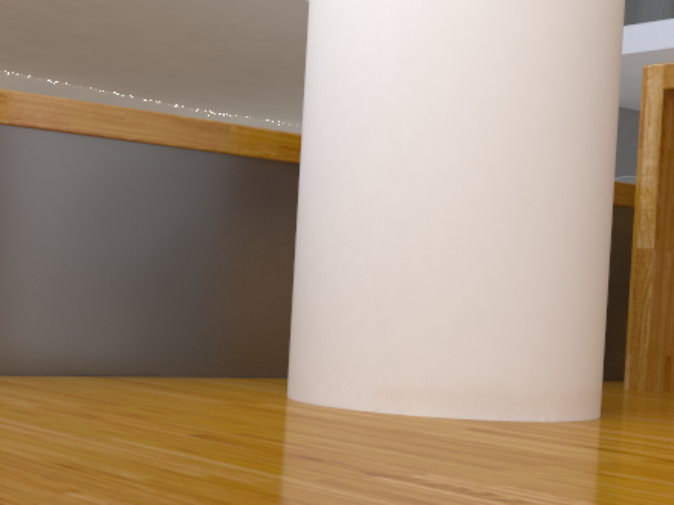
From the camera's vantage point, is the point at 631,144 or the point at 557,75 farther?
the point at 631,144

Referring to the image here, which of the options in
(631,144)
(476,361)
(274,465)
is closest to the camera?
(274,465)

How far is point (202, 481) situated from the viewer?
982 mm

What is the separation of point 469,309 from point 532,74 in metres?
0.30

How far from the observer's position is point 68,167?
202 centimetres

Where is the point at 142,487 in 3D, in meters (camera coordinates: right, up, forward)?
(-0.14, -0.16, 0.93)

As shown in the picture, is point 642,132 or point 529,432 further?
point 642,132

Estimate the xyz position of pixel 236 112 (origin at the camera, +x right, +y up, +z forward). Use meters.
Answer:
(-1.13, 1.56, 15.19)

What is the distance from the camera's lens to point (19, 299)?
1.97m

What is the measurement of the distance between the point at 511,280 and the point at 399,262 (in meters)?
0.14

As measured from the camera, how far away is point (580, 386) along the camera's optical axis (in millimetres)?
1732

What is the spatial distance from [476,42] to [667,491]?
748mm

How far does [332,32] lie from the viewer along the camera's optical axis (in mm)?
1766

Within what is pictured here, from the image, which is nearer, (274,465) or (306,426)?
(274,465)

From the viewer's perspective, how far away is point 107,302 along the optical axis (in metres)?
2.06

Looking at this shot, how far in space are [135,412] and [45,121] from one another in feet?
2.12

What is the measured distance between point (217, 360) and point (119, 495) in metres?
1.30

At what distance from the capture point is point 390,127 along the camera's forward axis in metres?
1.69

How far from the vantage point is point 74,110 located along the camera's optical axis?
2.01 m

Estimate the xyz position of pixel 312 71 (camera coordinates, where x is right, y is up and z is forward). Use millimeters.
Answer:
(-33, 240, 1815)

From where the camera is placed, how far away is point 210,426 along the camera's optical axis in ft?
4.55

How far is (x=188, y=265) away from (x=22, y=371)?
1.08ft

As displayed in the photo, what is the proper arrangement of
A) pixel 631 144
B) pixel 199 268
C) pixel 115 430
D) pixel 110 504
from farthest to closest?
pixel 631 144
pixel 199 268
pixel 115 430
pixel 110 504
